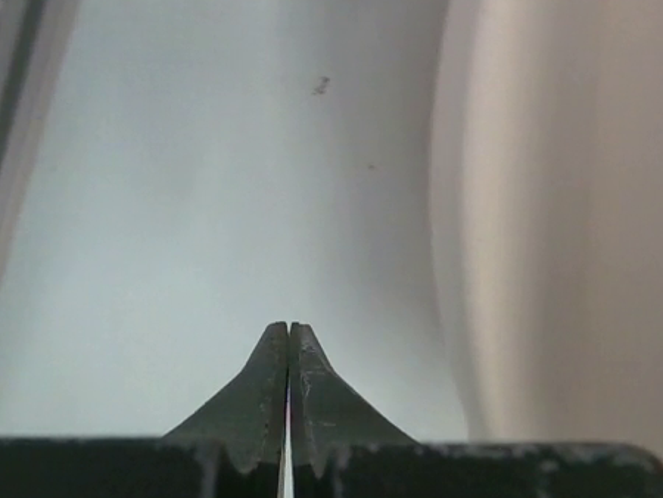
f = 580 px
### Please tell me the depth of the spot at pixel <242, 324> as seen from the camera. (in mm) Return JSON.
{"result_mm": 258}

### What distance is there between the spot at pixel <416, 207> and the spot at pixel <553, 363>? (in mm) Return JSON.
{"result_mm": 92}

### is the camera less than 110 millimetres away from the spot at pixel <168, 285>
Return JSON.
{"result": false}

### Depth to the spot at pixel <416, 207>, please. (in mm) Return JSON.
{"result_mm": 249}

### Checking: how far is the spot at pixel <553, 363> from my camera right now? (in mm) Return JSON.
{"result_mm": 253}

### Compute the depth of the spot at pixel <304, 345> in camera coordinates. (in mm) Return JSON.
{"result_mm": 129}

